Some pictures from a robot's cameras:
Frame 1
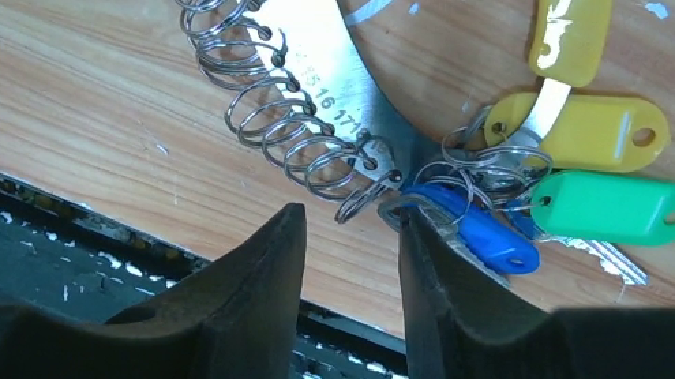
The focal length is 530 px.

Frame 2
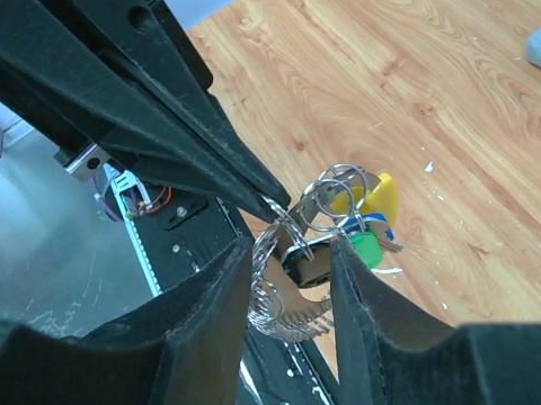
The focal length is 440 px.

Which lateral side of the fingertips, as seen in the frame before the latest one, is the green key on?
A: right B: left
A
